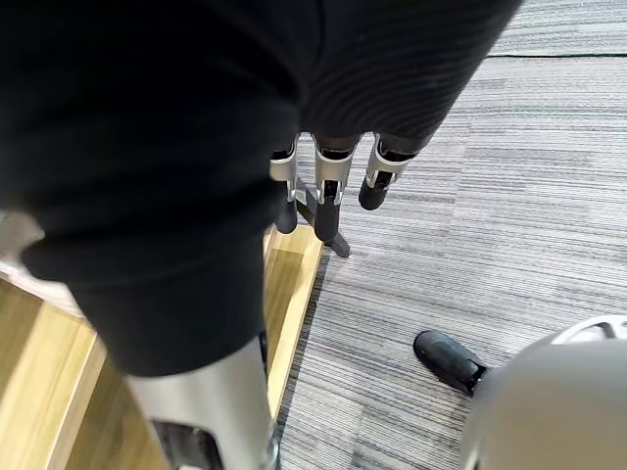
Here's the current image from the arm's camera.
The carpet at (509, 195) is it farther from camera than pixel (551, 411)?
yes
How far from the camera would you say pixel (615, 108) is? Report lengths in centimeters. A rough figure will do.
Roughly 51 cm from the viewpoint.
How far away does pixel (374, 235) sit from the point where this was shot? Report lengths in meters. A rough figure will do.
Looks like 0.61 m.
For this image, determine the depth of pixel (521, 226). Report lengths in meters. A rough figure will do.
Somewhere near 0.52 m.
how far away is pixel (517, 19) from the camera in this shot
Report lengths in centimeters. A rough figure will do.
62 cm from the camera.
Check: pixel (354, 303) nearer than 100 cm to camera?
yes
